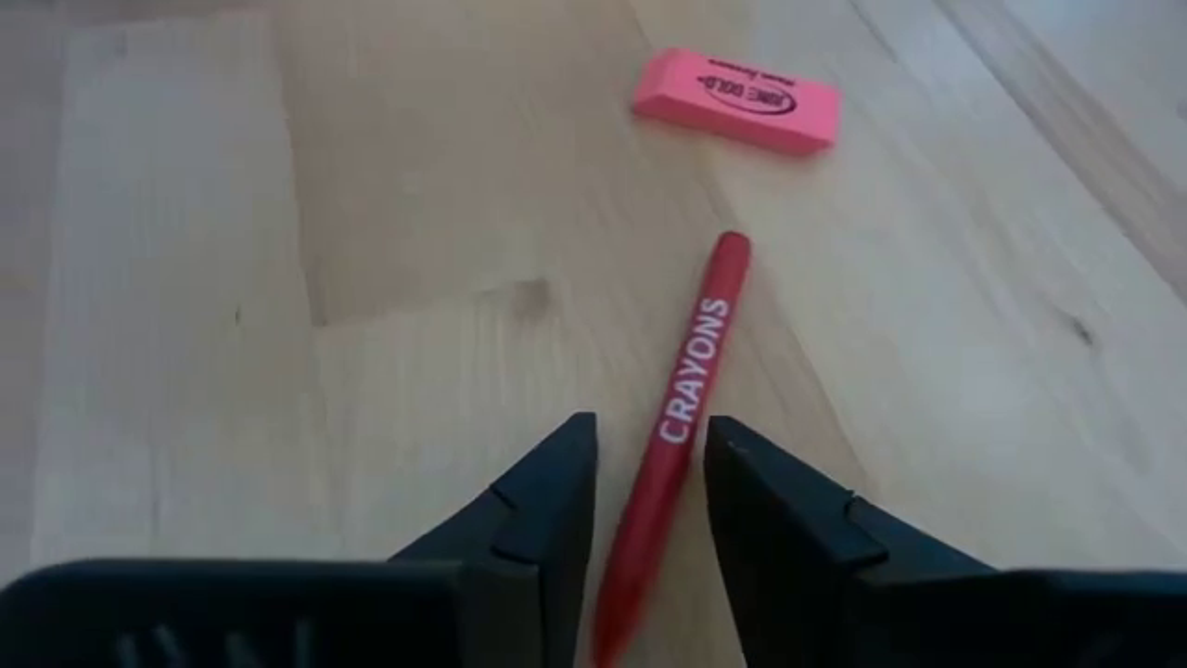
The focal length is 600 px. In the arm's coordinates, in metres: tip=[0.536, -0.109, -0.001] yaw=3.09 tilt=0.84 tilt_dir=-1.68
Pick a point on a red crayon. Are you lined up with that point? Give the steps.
Red crayon: at (670, 436)
Going straight down, the gripper lands at: (654, 444)
Gap right in the picture: about 0.002 m
Gap up in the picture: about -0.001 m
Picture right, in the arm's axes = (cos(yaw), sin(yaw)) = (cos(3.09), sin(3.09)) = (-0.999, 0.052)
Picture up, in the arm's axes = (-sin(yaw), cos(yaw)) = (-0.052, -0.999)
Move = gap right * picture right + gap up * picture up = 0.002 * (-0.999, 0.052) + (-0.001) * (-0.052, -0.999) = (-0.002, 0.001) m
Target = tip + move = (0.536, -0.109) + (-0.002, 0.001) = (0.534, -0.108) m
Distance to move = sqrt((-0.002)^2 + 0.001^2) = 0.002 m
Lined up (within 0.02 m)? 0.002 < 0.02, so yes
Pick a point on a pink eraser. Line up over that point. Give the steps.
Pink eraser: at (735, 101)
Going straight down, the gripper lands at: (654, 444)
Gap right in the picture: about 0.022 m
Gap up in the picture: about 0.081 m
Picture right, in the arm's axes = (cos(yaw), sin(yaw)) = (cos(3.09), sin(3.09)) = (-0.999, 0.052)
Picture up, in the arm's axes = (-sin(yaw), cos(yaw)) = (-0.052, -0.999)
Move = gap right * picture right + gap up * picture up = 0.022 * (-0.999, 0.052) + 0.081 * (-0.052, -0.999) = (-0.026, -0.080) m
Target = tip + move = (0.536, -0.109) + (-0.026, -0.080) = (0.510, -0.189) m
Distance to move = sqrt((-0.026)^2 + (-0.080)^2) = 0.084 m
Lined up before the move (within 0.02 m)? 0.084 >= 0.02, so no
